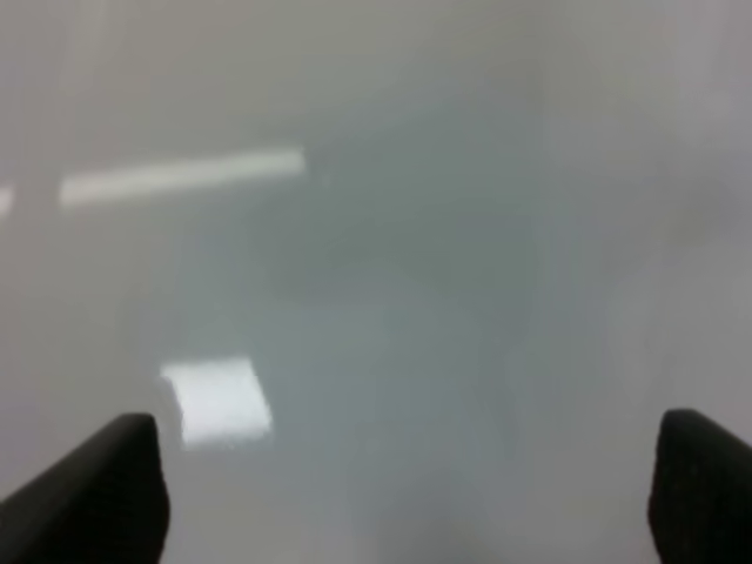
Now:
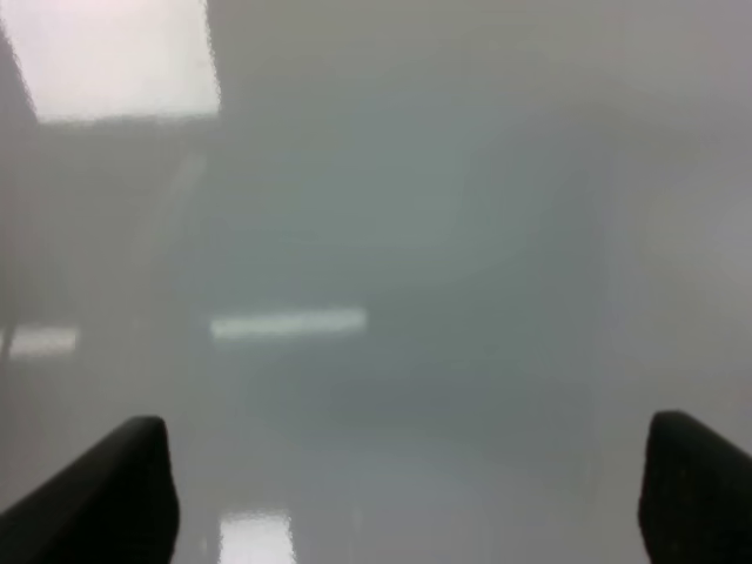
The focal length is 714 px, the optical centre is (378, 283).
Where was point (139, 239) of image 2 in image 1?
[10, 223]
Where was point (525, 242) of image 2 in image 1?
[441, 198]
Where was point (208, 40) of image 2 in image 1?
out of view
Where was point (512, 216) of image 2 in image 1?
[427, 172]
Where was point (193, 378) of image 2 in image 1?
[95, 361]
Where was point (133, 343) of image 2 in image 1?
[23, 331]
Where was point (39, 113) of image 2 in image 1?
out of view
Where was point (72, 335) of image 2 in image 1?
out of view
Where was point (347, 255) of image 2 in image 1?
[249, 224]
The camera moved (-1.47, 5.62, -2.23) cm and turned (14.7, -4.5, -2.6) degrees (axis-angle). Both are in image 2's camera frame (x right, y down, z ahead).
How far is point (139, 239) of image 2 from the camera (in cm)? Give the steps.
Match in image 1: (10, 223)
Lens distortion: small
With the camera's turn undone = (10, 223) rotated by (-14.7, 4.5, 2.6) degrees = (75, 391)
Disparity in y = 391 - 239 = 152 px
Pixels from centre = 391 - 283 = 108 px
Depth = (focal length * move down - pixels from centre * move ahead) / disparity = (714 * 5.62 - 108 * (-2.23)) / 152 = (4012.68 - (-240.84)) / 152 = 4253.52 / 152 = 28.0 cm
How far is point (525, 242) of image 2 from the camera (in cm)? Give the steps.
Match in image 1: (441, 198)
Lens distortion: small
With the camera's turn undone = (441, 198) rotated by (-14.7, 4.5, 2.6) degrees = (498, 387)
Disparity in y = 387 - 242 = 145 px
Pixels from centre = 387 - 283 = 104 px
Depth = (focal length * move down - pixels from centre * move ahead) / disparity = (714 * 5.62 - 104 * (-2.23)) / 145 = (4012.68 - (-231.92)) / 145 = 4244.6 / 145 = 29.3 cm
